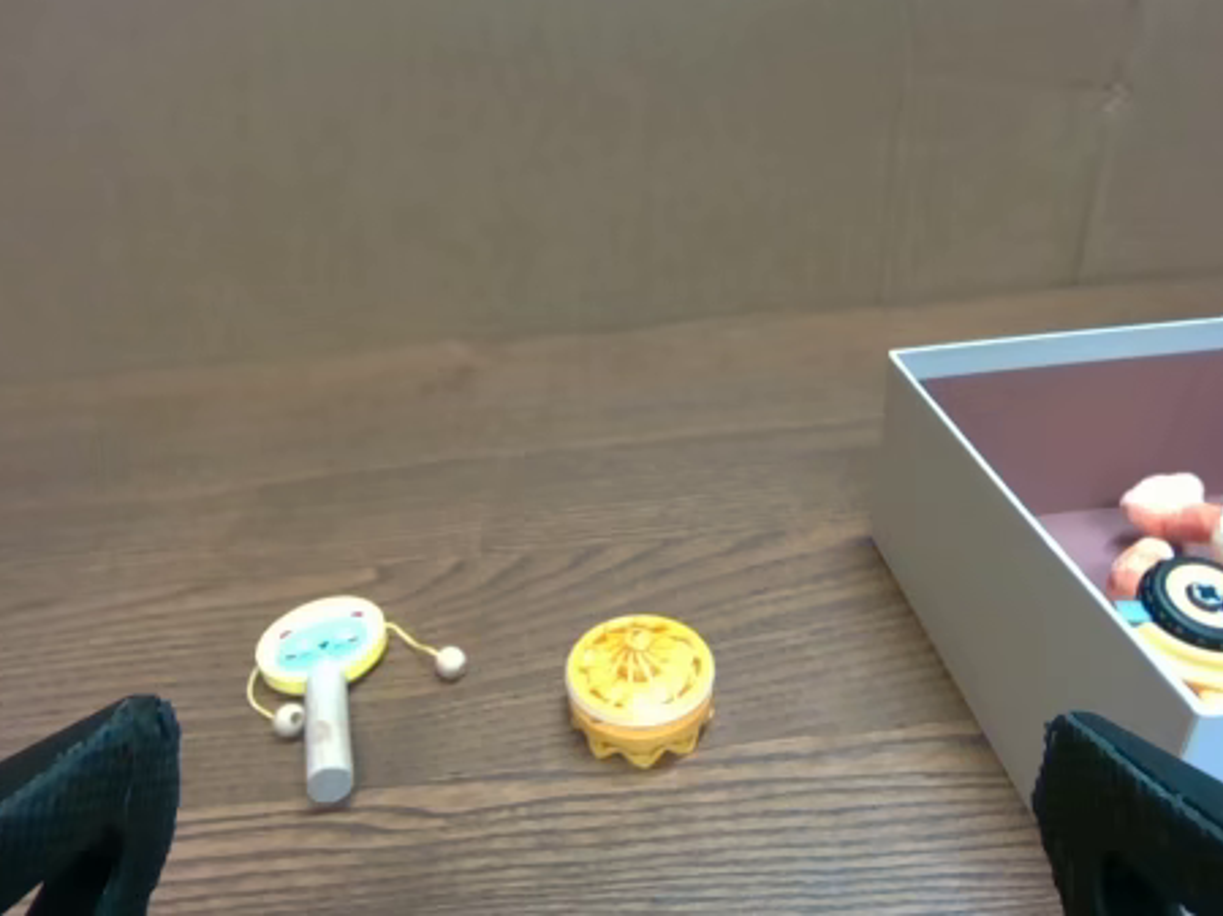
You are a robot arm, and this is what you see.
> Determine whether the round yellow toy near (640, 672) is narrower than 7 cm. Return a boolean.
True
